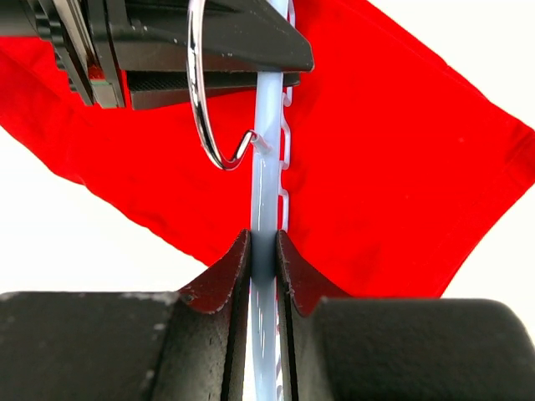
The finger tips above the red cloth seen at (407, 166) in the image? No.
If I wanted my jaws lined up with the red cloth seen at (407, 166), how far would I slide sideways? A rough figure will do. 10 centimeters to the right, approximately.
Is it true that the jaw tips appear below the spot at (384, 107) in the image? Yes.
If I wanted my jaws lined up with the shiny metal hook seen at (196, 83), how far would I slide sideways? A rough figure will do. 2 centimeters to the left, approximately.
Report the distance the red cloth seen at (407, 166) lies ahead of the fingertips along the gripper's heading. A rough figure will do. About 8 centimeters, forward only.
